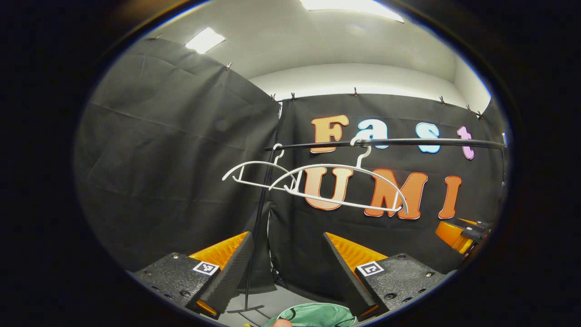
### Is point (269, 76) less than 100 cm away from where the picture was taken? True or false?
False.

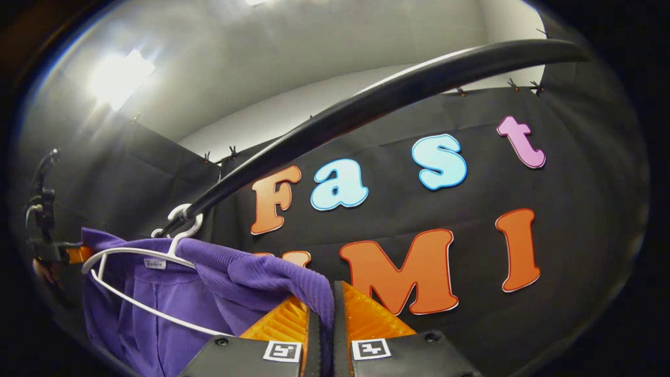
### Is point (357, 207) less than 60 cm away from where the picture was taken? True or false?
False.

